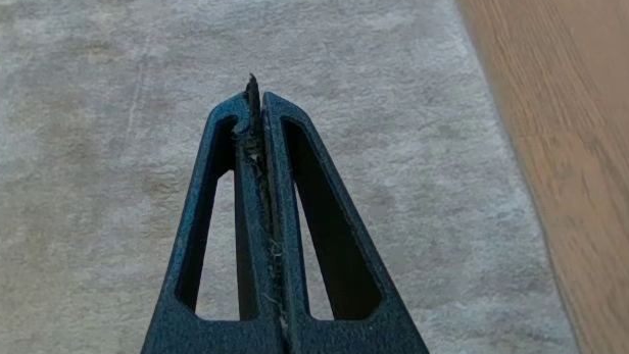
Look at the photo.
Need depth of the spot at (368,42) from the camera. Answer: around 922 mm
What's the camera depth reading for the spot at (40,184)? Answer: around 789 mm
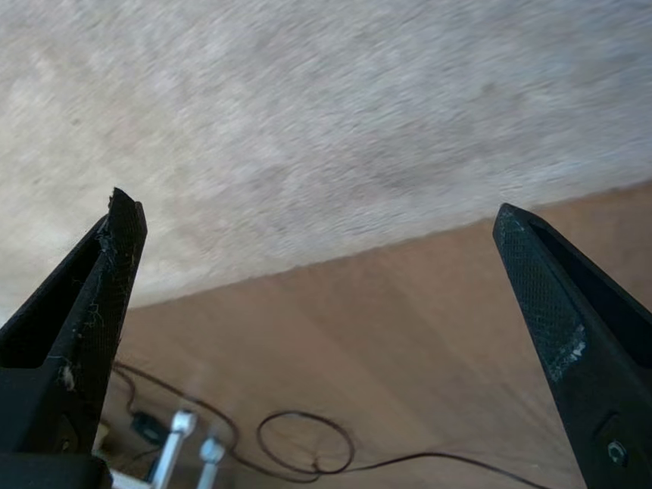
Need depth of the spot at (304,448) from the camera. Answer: around 938 mm
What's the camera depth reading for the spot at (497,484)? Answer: around 841 mm
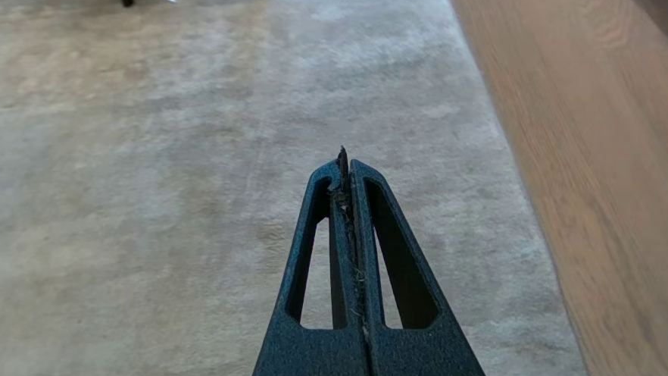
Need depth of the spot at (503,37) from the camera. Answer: around 1049 mm
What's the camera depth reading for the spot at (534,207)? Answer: around 830 mm
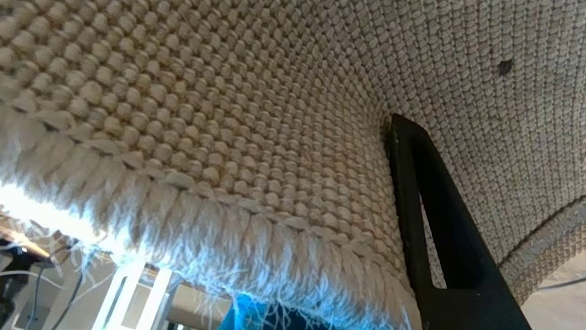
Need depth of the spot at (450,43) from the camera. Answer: around 114 mm
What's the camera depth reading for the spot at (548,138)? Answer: around 136 mm
